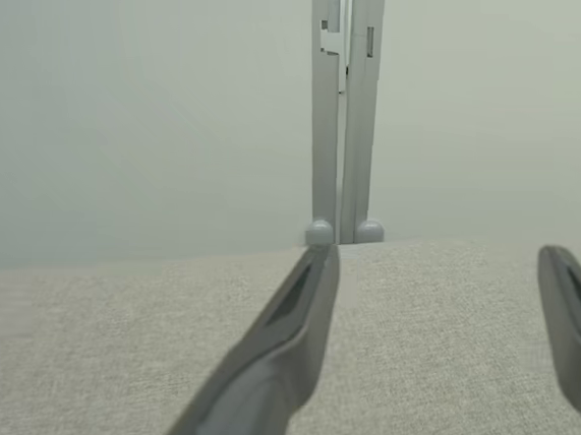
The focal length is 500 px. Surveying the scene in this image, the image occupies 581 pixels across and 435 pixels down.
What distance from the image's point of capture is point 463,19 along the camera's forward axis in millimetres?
601

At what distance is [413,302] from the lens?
1.033 ft

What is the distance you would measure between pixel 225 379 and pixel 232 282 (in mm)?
280

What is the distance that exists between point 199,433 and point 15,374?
24.5cm

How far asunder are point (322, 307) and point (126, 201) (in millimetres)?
621

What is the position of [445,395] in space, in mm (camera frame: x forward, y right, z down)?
(239, 77, 91)

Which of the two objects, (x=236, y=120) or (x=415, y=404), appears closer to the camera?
(x=415, y=404)

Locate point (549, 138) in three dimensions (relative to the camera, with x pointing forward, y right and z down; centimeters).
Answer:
(68.1, 38.3, -12.2)

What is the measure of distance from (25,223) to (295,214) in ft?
1.039

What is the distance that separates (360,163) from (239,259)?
0.334 m

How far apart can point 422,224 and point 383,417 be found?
52.7 cm

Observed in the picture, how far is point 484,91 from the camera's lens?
644 millimetres

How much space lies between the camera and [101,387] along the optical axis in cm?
26.3

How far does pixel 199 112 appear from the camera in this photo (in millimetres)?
638

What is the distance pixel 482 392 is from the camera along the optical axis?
23.7 centimetres

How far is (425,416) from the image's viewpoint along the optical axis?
8.99 inches

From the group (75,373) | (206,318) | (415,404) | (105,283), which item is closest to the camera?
(415,404)

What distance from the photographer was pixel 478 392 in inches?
9.36

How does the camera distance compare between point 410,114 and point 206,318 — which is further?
point 410,114

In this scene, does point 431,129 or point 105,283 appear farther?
point 431,129

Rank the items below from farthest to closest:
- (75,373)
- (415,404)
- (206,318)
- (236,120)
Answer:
(236,120)
(206,318)
(75,373)
(415,404)

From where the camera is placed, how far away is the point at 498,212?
0.729 metres

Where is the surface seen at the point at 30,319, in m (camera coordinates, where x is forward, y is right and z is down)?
(0.322, -0.145, 0.059)
